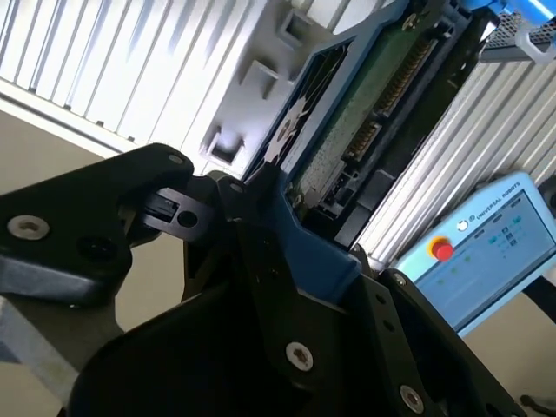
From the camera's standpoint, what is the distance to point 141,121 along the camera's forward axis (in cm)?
45.2

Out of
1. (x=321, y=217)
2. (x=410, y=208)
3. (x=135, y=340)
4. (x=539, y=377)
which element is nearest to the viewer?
(x=135, y=340)

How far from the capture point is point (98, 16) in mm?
396

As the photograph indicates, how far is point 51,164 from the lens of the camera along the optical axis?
1215 millimetres

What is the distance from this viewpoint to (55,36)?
0.40 meters

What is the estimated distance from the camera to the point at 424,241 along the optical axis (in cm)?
51.5

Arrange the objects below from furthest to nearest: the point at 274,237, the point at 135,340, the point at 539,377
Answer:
the point at 539,377 → the point at 274,237 → the point at 135,340

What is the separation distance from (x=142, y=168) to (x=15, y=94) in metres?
0.43

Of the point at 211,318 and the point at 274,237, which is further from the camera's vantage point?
the point at 274,237

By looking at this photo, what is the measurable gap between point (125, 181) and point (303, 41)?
39.3cm

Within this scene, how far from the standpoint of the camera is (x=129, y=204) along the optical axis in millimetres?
92

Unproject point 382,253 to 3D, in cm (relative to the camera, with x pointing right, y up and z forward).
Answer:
(17.4, -7.6, 56.3)

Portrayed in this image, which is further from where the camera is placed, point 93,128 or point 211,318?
point 93,128

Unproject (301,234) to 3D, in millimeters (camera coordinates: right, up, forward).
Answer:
(8, -9, 113)

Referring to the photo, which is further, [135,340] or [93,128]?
[93,128]

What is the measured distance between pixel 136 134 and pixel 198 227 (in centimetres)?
39.8

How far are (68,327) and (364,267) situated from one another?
0.09m

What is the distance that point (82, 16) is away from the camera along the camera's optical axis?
39.4 cm

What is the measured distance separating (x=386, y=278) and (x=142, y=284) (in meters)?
1.55

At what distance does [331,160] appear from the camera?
0.404 feet

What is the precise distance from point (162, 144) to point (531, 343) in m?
2.35

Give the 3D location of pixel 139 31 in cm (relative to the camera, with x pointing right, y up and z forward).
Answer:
(-16.4, 20.9, 40.7)

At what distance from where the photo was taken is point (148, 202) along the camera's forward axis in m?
0.10
